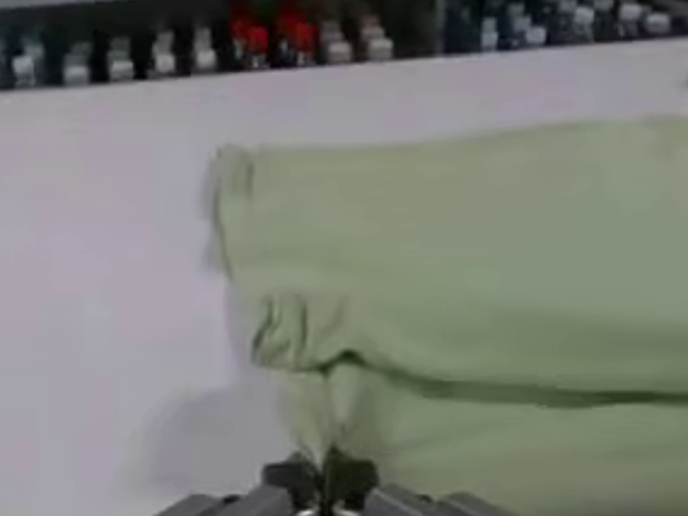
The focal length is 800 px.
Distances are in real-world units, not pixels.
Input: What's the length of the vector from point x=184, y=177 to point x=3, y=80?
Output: It's about 951 millimeters.
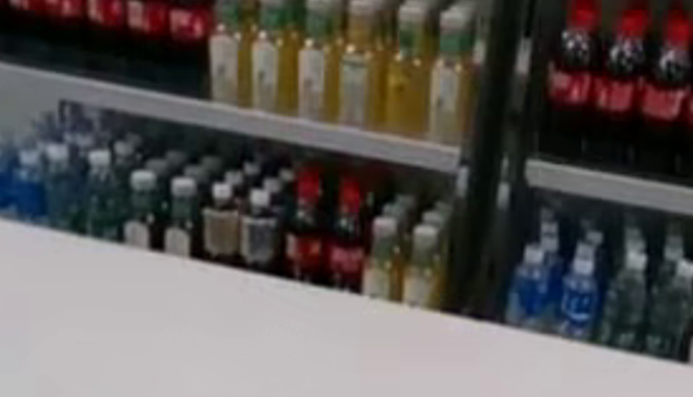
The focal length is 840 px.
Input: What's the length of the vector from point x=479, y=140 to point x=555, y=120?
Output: It's about 148 millimeters.
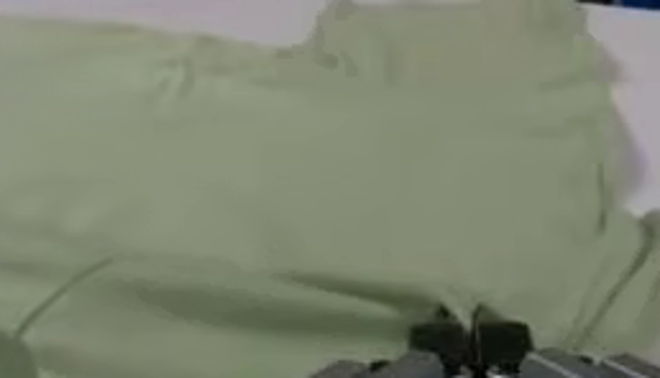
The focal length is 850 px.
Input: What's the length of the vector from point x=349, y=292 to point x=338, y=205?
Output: It's about 64 millimeters.
